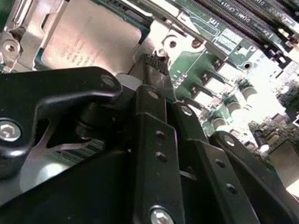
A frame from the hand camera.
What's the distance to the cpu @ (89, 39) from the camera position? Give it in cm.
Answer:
14.7 centimetres or so.
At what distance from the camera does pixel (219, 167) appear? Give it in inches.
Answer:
Depth: 3.8 inches.
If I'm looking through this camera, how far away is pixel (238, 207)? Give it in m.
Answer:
0.082 metres, roughly.
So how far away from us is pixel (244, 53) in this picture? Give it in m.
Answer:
0.164 metres from the camera.
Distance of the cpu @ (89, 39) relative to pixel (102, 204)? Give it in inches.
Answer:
~3.8 inches
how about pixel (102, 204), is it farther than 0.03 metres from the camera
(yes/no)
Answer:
Yes.
